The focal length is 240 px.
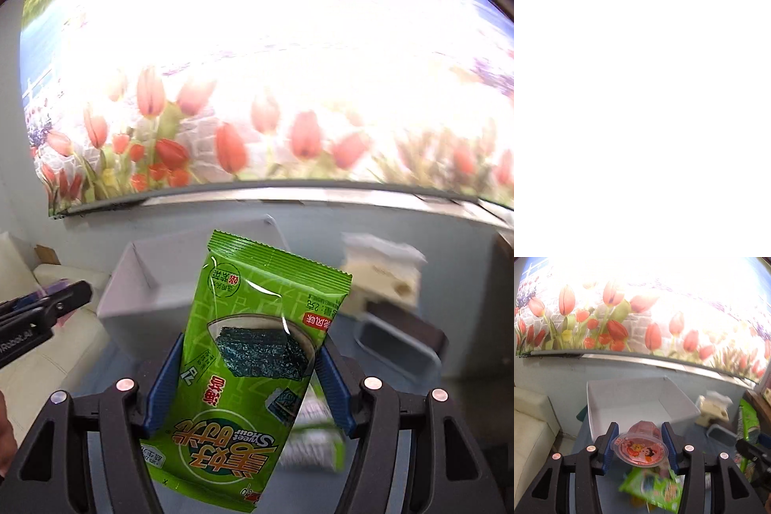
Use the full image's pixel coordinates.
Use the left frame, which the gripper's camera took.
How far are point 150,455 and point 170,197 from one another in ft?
2.008

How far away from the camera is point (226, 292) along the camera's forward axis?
9.8 cm

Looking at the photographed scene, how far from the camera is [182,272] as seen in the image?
1.610 ft

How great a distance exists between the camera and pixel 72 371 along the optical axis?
1.924ft

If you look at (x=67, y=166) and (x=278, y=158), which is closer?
(x=278, y=158)

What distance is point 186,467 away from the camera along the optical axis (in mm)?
78

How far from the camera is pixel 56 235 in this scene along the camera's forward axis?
2.571 feet

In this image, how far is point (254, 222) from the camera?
1.510 feet

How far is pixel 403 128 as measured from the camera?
0.330 metres

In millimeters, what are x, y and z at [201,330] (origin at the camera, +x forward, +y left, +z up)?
(95, 23, -30)

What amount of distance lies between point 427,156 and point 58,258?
1370 millimetres

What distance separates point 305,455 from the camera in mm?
198

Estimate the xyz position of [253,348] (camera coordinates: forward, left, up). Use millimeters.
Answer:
(94, 1, -37)

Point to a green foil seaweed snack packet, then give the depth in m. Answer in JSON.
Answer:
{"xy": [251, 356], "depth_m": 0.093}

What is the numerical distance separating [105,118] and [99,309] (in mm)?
466

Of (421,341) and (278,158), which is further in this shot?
(278,158)

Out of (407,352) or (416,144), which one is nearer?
(407,352)

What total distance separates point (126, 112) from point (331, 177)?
461mm
